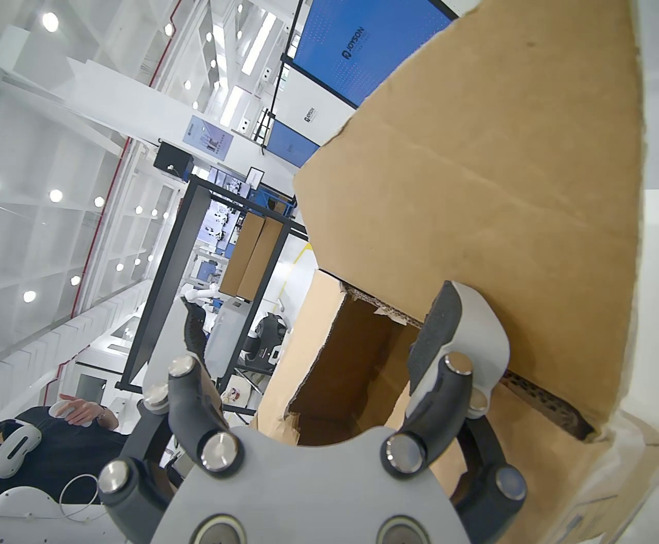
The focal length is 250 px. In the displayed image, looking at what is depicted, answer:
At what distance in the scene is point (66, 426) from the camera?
724 millimetres

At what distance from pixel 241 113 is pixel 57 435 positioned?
5.189 meters

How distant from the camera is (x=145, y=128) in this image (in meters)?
3.221

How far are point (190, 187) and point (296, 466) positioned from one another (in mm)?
900

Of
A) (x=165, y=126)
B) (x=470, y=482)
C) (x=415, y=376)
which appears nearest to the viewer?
(x=470, y=482)

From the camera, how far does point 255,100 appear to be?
4.474 meters

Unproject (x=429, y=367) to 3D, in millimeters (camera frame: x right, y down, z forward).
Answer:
(35, 33, 83)

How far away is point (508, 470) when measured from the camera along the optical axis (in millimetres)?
64

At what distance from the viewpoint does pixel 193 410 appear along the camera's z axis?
0.222 feet

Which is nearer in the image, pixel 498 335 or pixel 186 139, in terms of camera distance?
pixel 498 335

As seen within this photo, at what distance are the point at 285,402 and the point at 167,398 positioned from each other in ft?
0.768

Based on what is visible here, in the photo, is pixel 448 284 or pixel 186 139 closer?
pixel 448 284

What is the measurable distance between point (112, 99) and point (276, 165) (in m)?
2.279

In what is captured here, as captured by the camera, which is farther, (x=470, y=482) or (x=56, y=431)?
(x=56, y=431)

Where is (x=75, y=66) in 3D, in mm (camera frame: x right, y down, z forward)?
(-3168, -2613, 2774)

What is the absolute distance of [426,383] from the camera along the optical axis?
0.079 meters

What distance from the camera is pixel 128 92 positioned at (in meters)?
3.053

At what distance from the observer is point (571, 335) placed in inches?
2.96

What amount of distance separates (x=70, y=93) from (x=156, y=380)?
190.59 inches

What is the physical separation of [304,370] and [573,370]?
222 millimetres

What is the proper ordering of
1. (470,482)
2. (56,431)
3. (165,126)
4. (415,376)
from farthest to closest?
(165,126) → (56,431) → (415,376) → (470,482)

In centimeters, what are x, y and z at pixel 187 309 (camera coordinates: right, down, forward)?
(-5.6, 1.6, 10.1)

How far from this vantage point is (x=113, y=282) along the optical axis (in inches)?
185.80
